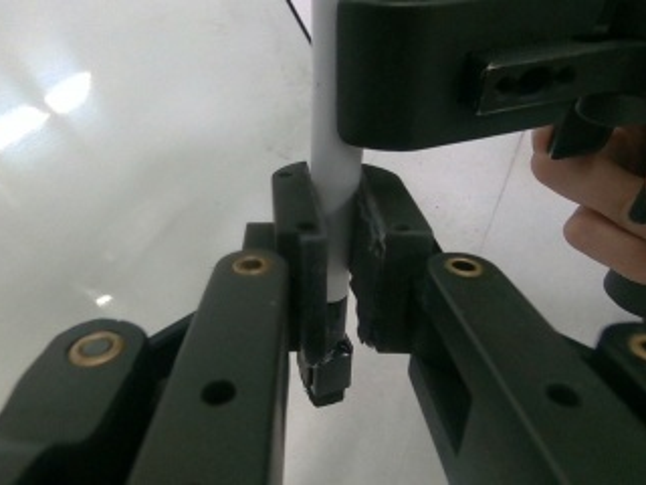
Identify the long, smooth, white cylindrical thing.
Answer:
A white rod or tube
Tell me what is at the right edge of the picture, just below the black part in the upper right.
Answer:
It is part of a person's hand, with the fingers curled.
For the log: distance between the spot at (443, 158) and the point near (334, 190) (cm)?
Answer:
~26.1 centimetres.
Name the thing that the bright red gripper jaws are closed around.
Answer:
The jaws are black, not red; they're around a white rod.
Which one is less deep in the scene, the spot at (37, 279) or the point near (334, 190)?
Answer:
The point near (334, 190).
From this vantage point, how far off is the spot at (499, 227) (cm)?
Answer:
~30.8 centimetres.
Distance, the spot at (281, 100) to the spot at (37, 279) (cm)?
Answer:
~14.8 centimetres.
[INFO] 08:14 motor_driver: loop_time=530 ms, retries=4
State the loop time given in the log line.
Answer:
530 ms
